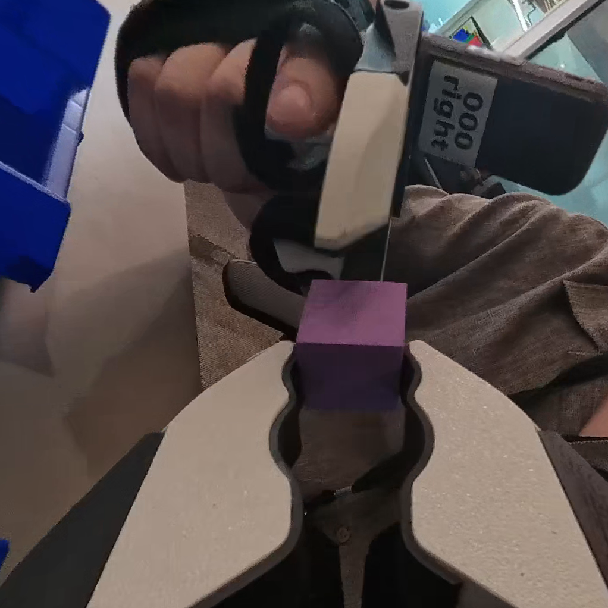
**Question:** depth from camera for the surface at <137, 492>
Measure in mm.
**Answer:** 80 millimetres, roughly.

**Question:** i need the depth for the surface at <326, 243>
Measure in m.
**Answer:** It's about 0.114 metres away.

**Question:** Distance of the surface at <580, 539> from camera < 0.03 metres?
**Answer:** no

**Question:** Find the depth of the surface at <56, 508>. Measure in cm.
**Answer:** About 26.4 centimetres from the camera.

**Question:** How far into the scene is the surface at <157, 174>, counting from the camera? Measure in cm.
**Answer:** Looks like 52.1 centimetres.

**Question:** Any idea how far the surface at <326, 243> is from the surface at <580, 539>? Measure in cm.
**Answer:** approx 7.9 centimetres

